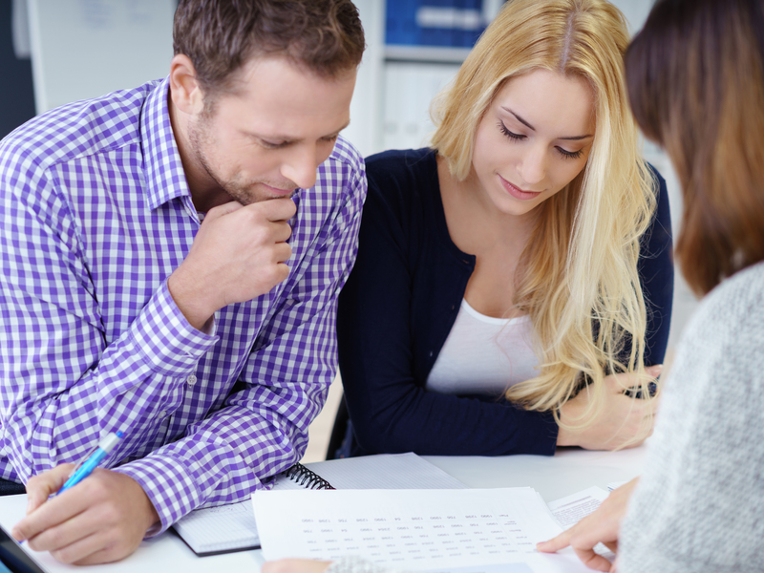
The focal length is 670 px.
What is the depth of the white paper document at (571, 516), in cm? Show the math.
Endpoints: (597, 486), (597, 553)
Real size ≈ 9.4 cm
Size in pixels = 553 − 486 = 67 px
Depth = focal length × real size ÷ size in pixels = 670 × 9.4 ÷ 67 = 94.0 cm
